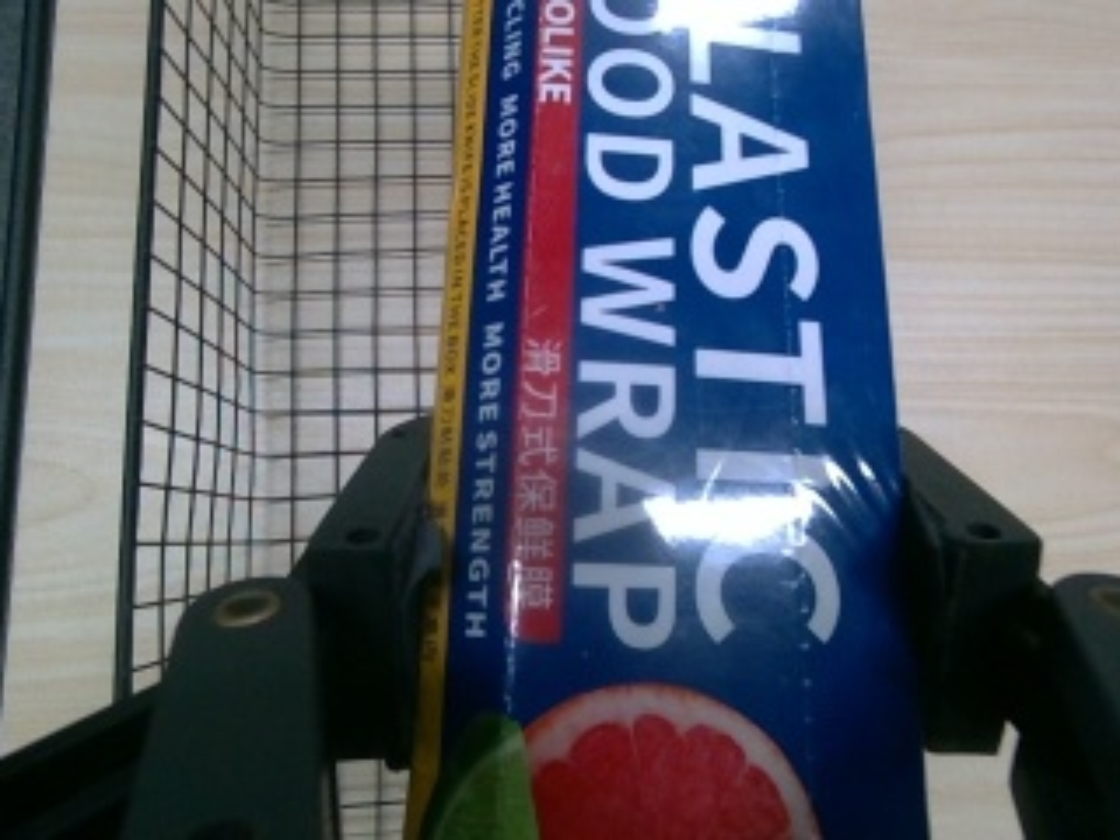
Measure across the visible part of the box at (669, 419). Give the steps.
Physical span ≈ 4.7 cm
Endpoints: (463, 419), (894, 419)
Apparent span = 894 − 463 = 431 px
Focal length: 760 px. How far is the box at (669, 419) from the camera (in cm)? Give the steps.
Distance = focal length × physical span ÷ apparent span = 760 × 4.7 ÷ 431 = 8.3 cm
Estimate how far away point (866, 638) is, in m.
0.08
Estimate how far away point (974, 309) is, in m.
0.26
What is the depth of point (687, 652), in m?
0.07
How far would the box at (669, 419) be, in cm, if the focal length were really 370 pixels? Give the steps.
Distance = focal length × physical span ÷ apparent span = 370 × 4.7 ÷ 431 = 4.0 cm
